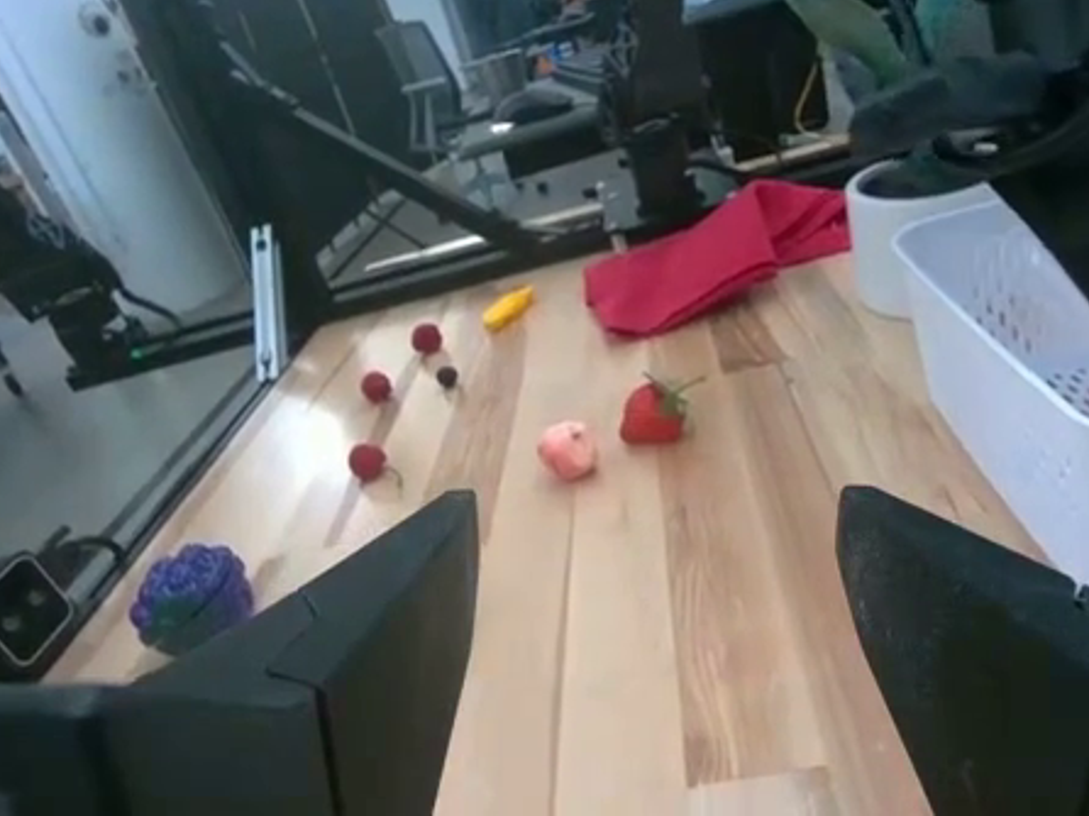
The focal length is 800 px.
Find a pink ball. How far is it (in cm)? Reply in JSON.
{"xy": [567, 448], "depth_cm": 41.1}
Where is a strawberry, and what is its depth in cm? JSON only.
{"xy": [655, 404], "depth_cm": 42.3}
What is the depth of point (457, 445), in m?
0.487
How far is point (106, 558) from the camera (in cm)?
47.0
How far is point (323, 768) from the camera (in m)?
0.059
